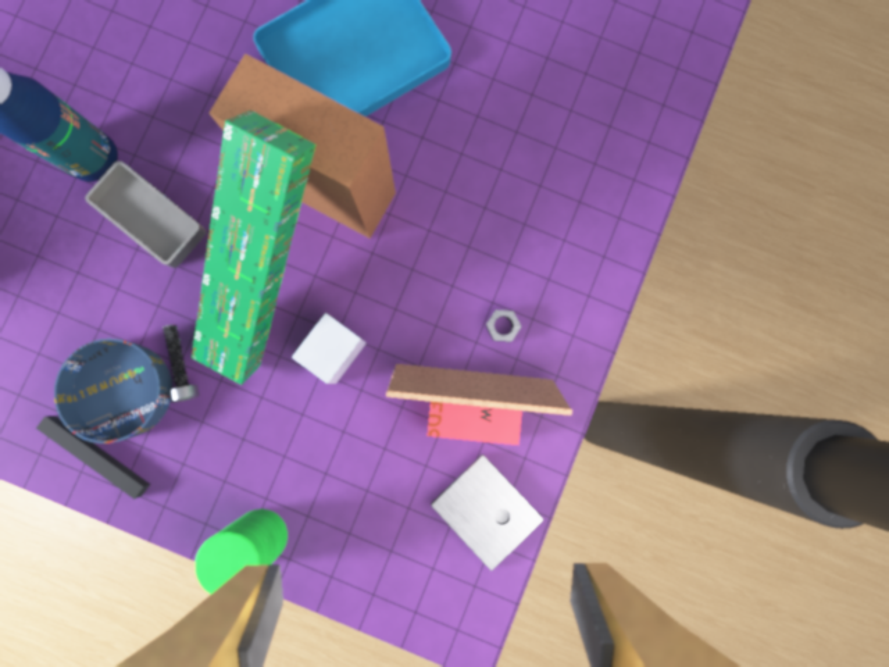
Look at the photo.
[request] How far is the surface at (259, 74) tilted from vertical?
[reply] ~90 degrees
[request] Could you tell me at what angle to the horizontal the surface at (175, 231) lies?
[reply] ~0 degrees
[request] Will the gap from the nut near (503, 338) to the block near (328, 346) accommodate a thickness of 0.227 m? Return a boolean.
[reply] false
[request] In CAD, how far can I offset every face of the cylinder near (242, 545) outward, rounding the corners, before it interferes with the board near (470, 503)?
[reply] ~0.122 m
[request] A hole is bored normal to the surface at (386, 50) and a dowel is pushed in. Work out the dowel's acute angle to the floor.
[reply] ~90 degrees
